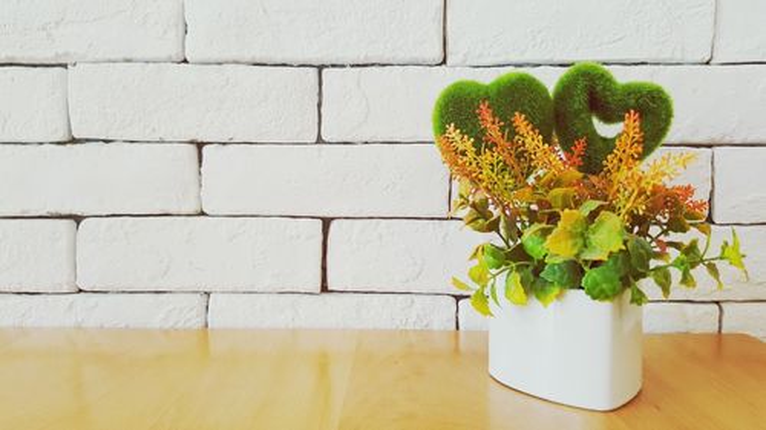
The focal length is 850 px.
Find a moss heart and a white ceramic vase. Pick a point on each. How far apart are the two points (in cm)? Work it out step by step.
Moss heart: pixel (608, 109), depth ≈ 60.4 cm
White ceramic vase: pixel (569, 349), depth ≈ 56.2 cm
Gap across the image ≈ 16.9 cm
Depth gap = 60.4 - 56.2 = 4.2 cm
Total distance = √(gap across the image² + depth gap²) = √(16.9² + 4.2²) = 17.4 cm
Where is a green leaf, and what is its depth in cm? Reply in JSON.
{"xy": [604, 236], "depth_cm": 52.7}
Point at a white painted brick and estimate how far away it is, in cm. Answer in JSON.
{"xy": [651, 317], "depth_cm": 74.9}
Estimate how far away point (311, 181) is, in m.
0.742
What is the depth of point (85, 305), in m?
0.755
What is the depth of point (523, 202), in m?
0.581
